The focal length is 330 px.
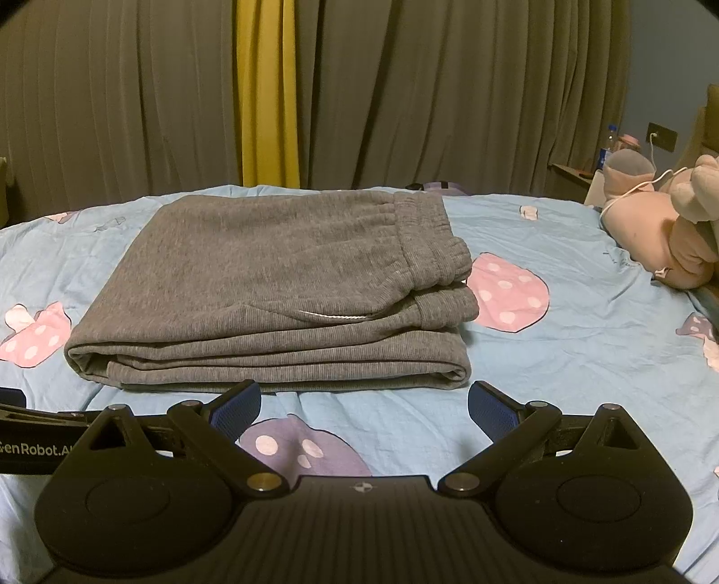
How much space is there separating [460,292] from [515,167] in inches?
48.19

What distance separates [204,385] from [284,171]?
3.480 ft

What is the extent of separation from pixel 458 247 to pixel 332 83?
107.4cm

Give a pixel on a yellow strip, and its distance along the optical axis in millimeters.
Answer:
[264, 89], 933 millimeters

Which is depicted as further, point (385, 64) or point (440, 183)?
point (440, 183)

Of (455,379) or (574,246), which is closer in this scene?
(455,379)

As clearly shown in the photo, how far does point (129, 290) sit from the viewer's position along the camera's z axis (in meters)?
0.26

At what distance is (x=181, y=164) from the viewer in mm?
1071

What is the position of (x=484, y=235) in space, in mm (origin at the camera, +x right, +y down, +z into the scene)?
(171, -104, 454)

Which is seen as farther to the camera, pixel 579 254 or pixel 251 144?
pixel 251 144

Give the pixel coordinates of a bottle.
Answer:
[606,148]

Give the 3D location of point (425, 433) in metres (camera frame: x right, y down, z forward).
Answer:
(0.040, 0.084, 0.213)

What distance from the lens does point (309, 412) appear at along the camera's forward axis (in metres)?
0.22

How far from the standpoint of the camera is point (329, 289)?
0.843 ft

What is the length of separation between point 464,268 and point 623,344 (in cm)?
21.2

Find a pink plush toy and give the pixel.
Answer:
(661,238)

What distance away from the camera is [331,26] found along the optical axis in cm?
86.4

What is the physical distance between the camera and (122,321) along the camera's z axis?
20.7 cm

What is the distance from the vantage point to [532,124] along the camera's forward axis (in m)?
1.08

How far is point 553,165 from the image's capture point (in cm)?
115.2
